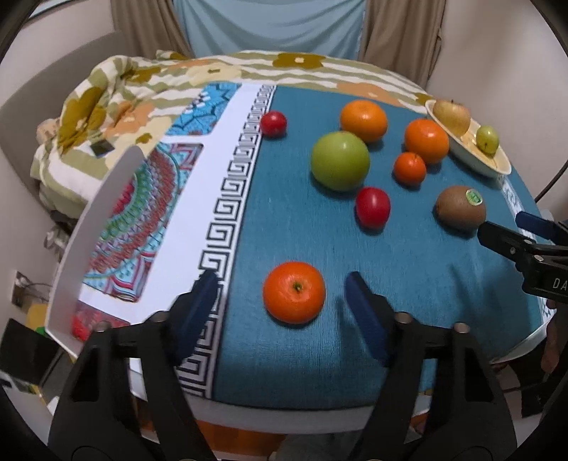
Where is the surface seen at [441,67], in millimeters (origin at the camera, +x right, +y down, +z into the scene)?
(1036, -982, 877)

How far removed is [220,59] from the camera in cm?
90.6

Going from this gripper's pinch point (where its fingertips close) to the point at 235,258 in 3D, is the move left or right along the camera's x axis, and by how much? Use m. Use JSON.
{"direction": "left", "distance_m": 0.034}

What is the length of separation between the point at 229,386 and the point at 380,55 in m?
1.681

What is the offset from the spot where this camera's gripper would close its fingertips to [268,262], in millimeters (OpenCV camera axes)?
(-10, -2, 25)

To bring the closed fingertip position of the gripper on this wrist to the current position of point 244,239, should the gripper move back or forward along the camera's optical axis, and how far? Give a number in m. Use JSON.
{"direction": "forward", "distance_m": 0.034}

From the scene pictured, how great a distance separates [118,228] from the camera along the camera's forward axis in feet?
0.520

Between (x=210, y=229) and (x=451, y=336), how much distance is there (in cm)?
17.1

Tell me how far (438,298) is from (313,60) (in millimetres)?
1208

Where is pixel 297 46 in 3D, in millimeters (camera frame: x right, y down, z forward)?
(106, -1204, 1192)

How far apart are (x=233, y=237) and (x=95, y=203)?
0.419ft

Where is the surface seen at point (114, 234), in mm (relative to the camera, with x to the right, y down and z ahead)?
(-151, 15, 154)

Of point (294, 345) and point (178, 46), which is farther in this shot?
point (178, 46)

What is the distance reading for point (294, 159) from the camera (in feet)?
0.721

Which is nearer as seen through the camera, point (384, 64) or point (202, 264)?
point (202, 264)

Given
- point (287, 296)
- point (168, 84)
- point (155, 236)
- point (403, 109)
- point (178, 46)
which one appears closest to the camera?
point (287, 296)

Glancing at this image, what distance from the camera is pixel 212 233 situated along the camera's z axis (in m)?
0.166

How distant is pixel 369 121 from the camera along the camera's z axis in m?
0.210

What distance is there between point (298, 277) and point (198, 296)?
0.057 m

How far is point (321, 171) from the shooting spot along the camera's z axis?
0.178 m

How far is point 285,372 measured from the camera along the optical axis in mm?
109

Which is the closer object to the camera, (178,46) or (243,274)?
(243,274)

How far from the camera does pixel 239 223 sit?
173mm

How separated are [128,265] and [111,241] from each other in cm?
3.3

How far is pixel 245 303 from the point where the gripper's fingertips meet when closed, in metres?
0.034

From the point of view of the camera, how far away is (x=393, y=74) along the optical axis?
959mm

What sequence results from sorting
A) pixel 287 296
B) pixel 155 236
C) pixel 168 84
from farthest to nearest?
1. pixel 168 84
2. pixel 155 236
3. pixel 287 296
